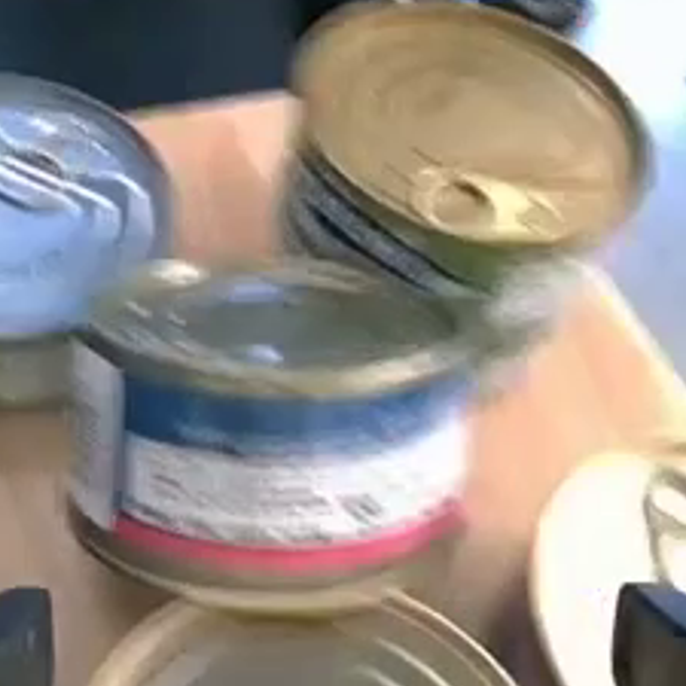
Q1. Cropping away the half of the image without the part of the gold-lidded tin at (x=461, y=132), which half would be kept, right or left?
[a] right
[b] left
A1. [a] right

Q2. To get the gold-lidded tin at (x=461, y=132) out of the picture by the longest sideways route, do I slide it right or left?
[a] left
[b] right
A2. [a] left

